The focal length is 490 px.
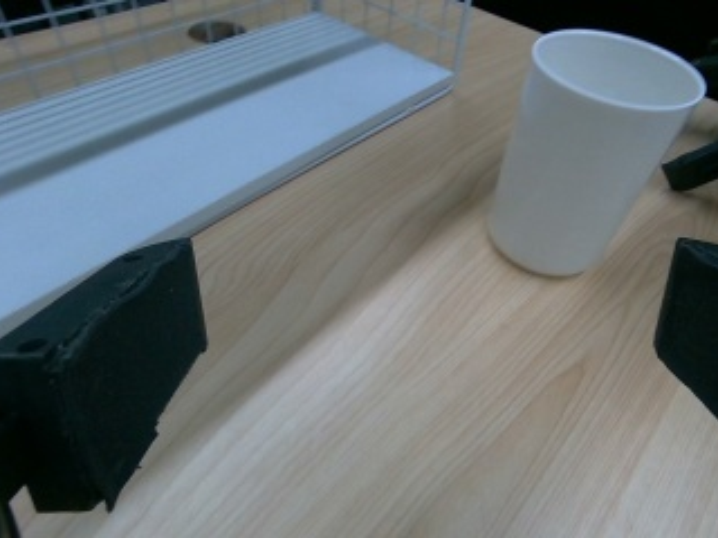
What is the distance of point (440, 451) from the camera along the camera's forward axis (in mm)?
188

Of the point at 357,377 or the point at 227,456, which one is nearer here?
the point at 227,456

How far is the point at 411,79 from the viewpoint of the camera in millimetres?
361

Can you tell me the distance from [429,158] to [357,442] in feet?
0.65

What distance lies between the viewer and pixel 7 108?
33.3 centimetres

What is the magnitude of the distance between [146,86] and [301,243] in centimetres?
17.0

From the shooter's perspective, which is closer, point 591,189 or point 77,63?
point 591,189

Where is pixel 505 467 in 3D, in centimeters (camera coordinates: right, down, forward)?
(5.7, 7.7, 18.4)

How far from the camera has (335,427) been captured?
0.636 feet

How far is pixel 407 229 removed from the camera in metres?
0.27

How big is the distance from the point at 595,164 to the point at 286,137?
18.1 centimetres

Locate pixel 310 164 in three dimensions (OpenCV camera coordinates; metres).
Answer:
(-0.029, -0.064, 0.302)

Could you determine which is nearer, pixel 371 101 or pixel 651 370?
pixel 651 370

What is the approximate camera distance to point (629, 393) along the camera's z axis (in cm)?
20.7

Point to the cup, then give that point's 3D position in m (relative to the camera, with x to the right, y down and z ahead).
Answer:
(588, 151), at (0.095, -0.049, 0.194)

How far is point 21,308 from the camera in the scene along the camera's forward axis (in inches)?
8.28

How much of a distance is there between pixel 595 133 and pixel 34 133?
0.30 metres

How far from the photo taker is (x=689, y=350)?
79 millimetres
